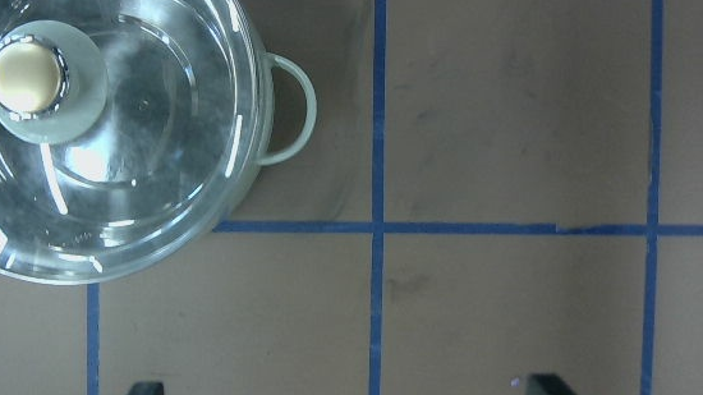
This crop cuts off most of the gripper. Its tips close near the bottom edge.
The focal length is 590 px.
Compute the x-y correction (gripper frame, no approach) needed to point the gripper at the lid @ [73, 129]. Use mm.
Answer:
138 mm left, 66 mm up
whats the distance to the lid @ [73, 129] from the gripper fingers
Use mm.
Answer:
Approx. 234 mm
